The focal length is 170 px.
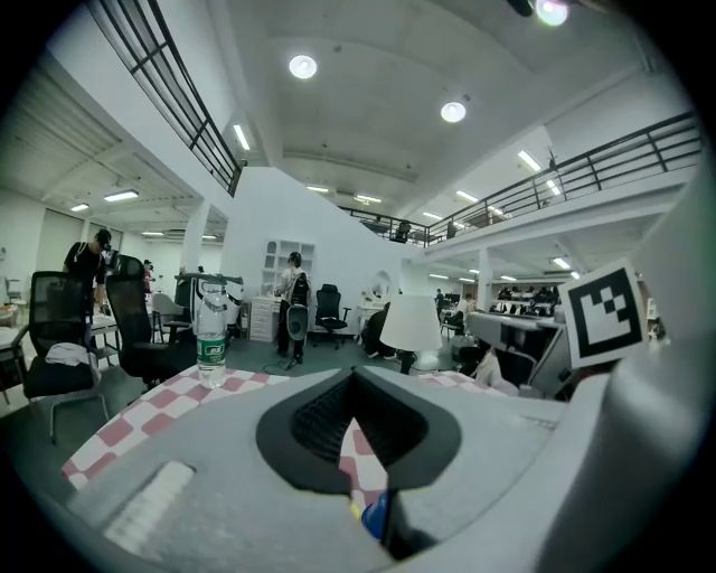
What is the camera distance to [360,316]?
336.4 centimetres

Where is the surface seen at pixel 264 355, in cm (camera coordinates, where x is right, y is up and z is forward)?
(-127.6, -106.1, 220.6)

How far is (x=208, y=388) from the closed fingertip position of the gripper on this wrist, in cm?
59.4

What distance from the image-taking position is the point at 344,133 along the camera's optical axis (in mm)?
4390

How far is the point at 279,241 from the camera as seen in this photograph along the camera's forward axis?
3.09 m

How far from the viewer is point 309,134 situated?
4.48 metres

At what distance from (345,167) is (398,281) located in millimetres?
5218

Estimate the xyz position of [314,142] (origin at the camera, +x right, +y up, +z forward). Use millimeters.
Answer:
(-1296, 4914, 4861)

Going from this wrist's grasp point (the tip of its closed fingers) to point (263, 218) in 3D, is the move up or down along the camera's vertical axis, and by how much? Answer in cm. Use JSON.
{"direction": "up", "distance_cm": 137.9}

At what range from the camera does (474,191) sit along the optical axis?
533.4 centimetres

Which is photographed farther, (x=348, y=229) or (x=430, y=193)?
(x=430, y=193)

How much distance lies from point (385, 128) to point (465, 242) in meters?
4.09

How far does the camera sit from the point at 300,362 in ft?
7.20

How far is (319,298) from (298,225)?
1.55 m

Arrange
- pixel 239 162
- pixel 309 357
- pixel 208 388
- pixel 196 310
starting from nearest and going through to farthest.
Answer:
pixel 208 388
pixel 196 310
pixel 309 357
pixel 239 162

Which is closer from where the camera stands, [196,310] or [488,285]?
[196,310]

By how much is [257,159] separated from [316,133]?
92.01 inches

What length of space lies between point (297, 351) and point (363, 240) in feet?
8.57

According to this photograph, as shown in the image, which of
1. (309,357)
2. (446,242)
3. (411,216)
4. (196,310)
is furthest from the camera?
(411,216)

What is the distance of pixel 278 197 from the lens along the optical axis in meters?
3.22

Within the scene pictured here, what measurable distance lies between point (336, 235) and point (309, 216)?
0.69 m

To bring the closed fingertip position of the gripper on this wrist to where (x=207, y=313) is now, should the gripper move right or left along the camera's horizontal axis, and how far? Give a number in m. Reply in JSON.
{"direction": "left", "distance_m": 0.429}

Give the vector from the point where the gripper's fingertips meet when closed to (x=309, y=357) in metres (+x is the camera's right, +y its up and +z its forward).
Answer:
(-0.655, -1.080, 2.294)

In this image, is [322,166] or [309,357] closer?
[309,357]

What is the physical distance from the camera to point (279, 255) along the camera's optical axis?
10.154 ft

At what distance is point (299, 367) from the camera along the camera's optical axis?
204.4cm

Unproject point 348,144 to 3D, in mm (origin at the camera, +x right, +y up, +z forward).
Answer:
(-122, 4780, 4909)
